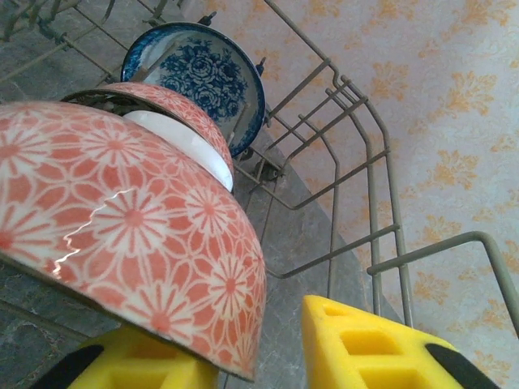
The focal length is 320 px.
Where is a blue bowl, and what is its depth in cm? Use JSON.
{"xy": [199, 70], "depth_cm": 28.2}
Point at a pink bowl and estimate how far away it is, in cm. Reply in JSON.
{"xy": [122, 211], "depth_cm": 5.8}
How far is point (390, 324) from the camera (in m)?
0.07
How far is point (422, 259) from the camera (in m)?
0.47
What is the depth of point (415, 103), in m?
0.41
